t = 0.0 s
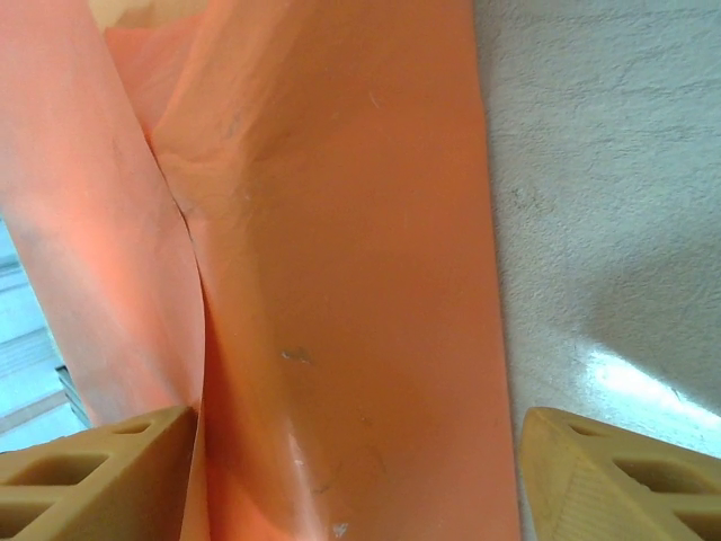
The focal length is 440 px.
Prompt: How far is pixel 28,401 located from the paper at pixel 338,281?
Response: approximately 78.1 centimeters

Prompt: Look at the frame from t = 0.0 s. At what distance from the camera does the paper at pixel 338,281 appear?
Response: approximately 8.8 centimeters

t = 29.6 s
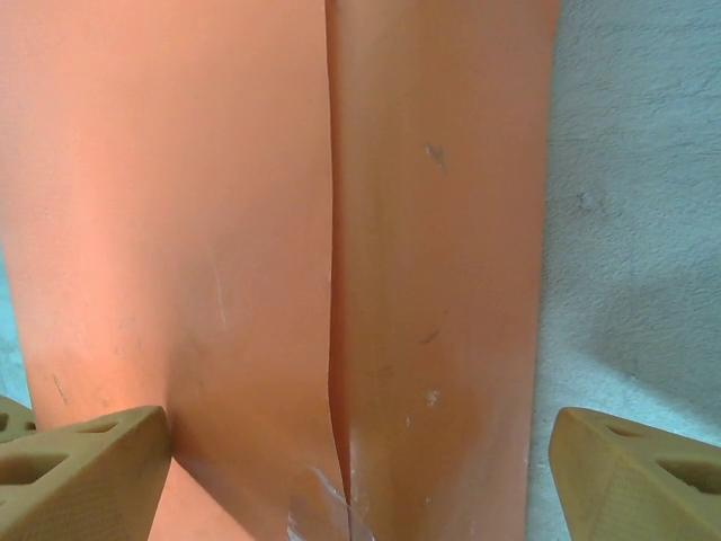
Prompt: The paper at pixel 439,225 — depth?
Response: approximately 7.2 centimeters

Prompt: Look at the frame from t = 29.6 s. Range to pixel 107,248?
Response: approximately 10.3 centimeters

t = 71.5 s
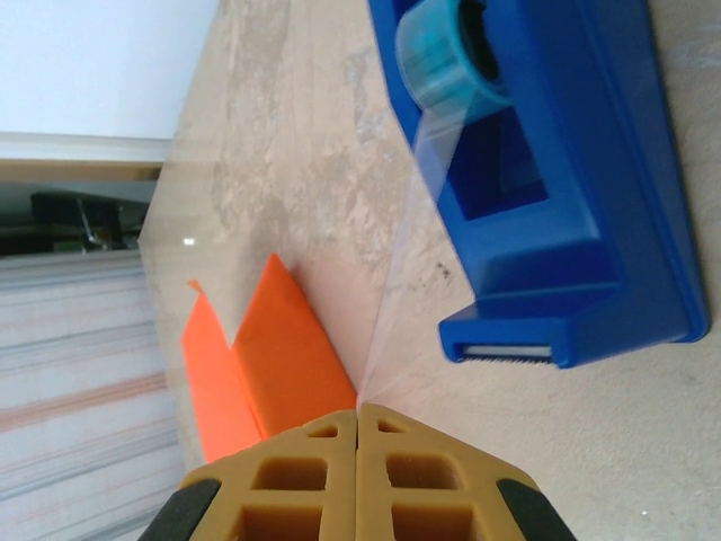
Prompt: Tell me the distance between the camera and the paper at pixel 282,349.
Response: approximately 29.4 centimeters

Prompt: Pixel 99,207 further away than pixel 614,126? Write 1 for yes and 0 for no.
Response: 1

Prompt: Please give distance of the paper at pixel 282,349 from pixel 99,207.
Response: approximately 394.5 centimeters

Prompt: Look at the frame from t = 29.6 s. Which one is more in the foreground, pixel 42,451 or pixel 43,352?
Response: pixel 42,451

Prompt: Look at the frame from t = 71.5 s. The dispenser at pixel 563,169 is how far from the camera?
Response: approximately 11.3 centimeters

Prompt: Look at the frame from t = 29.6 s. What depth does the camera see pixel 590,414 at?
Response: approximately 8.7 centimeters

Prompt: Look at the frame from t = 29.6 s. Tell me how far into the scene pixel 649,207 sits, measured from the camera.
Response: approximately 9.5 centimeters

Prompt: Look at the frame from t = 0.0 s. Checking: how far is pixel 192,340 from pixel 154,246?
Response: approximately 2.2 centimeters

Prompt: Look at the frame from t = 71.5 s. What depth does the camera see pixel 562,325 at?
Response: approximately 10.6 centimeters

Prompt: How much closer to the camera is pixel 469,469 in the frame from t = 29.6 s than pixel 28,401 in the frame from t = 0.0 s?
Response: 57.3 centimeters

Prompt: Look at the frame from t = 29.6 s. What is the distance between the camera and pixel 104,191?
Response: approximately 10.0 centimeters

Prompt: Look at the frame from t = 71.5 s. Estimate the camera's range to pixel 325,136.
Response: approximately 29.8 centimeters

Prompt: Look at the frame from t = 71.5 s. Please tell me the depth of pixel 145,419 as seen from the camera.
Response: approximately 82.2 centimeters

